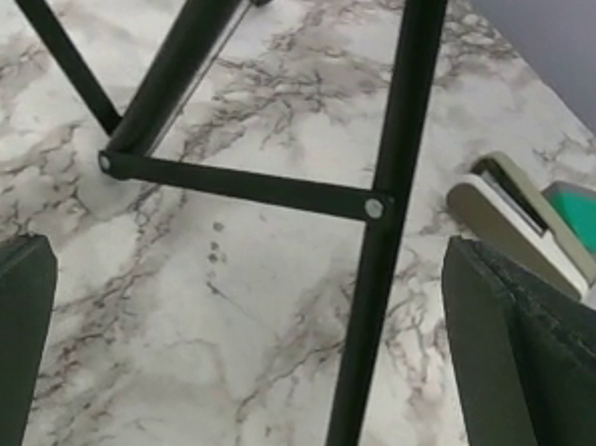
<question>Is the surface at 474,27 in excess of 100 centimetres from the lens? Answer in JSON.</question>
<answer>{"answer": false}</answer>
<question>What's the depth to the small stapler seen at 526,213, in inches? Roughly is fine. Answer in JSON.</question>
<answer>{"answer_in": 20}</answer>
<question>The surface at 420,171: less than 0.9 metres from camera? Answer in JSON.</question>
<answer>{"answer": true}</answer>
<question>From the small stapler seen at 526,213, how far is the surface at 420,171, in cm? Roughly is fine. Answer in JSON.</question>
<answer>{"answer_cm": 7}</answer>
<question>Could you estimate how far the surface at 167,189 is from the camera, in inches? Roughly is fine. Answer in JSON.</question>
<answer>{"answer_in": 15}</answer>
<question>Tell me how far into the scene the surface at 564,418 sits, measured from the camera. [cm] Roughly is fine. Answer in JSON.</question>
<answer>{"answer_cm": 9}</answer>
